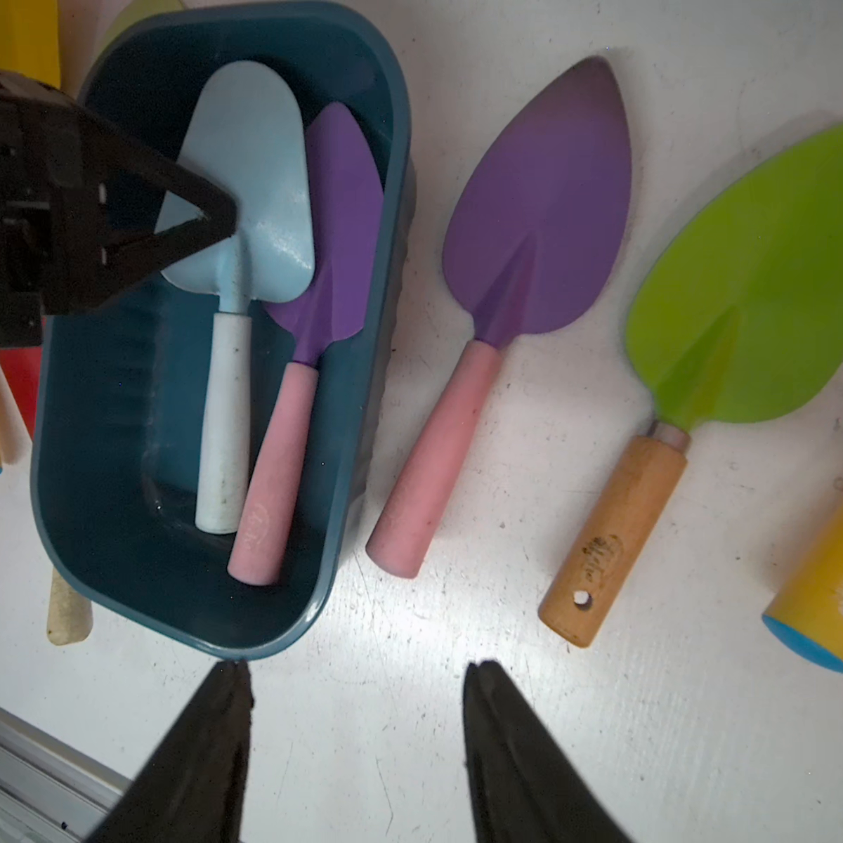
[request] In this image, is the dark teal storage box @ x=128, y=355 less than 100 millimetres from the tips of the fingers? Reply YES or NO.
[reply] NO
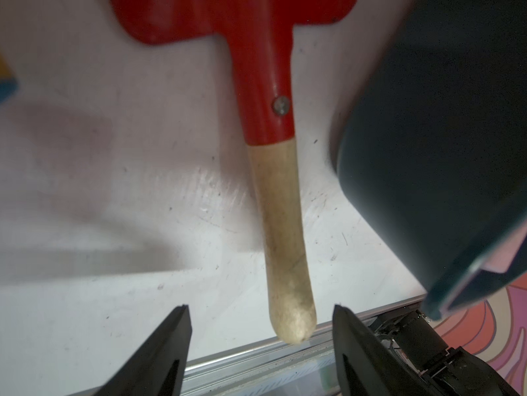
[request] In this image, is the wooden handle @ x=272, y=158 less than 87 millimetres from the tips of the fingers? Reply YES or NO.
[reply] YES
